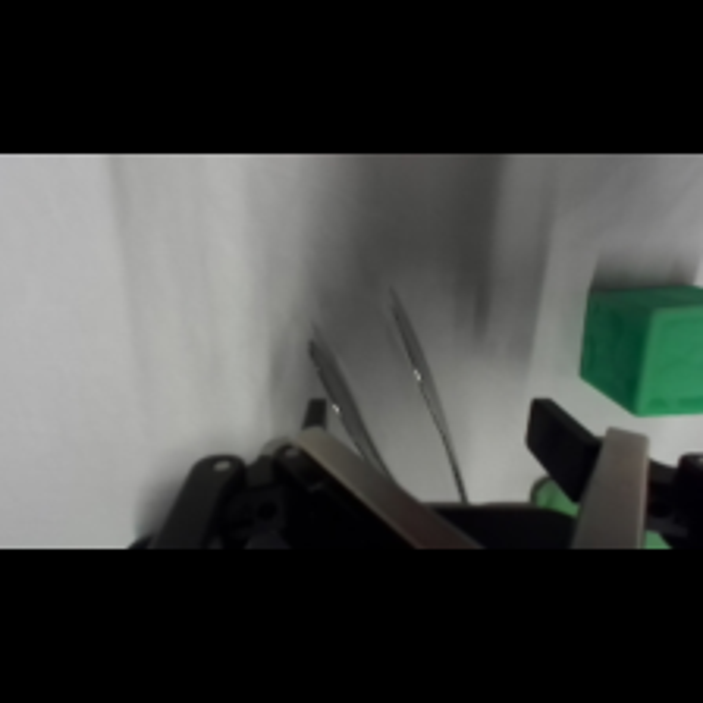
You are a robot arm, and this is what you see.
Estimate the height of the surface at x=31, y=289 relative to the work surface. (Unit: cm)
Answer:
approximately 0.0 cm
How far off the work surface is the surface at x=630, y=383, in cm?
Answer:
approximately 4.2 cm
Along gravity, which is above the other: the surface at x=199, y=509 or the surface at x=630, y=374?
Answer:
the surface at x=199, y=509
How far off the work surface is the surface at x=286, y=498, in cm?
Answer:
approximately 14.0 cm
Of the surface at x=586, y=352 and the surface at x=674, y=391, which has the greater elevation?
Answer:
the surface at x=674, y=391
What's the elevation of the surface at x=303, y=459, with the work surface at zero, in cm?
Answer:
approximately 13.6 cm
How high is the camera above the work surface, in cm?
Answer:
approximately 22.7 cm
